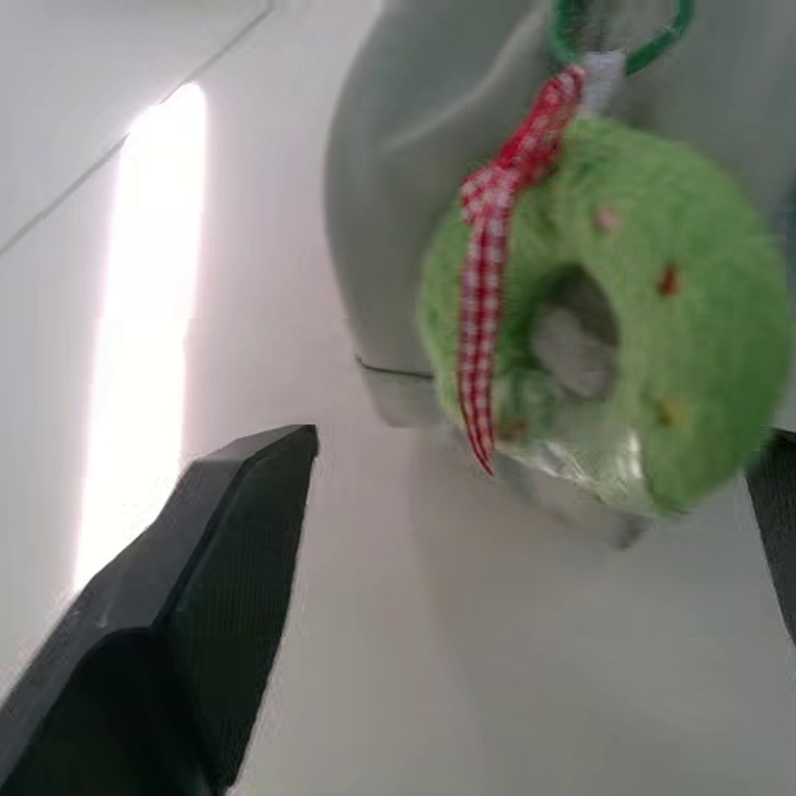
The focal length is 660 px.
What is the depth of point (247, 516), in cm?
7.5
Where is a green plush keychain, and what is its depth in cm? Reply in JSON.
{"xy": [597, 203], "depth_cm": 8.2}
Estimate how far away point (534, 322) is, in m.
0.10
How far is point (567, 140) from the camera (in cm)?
8.6
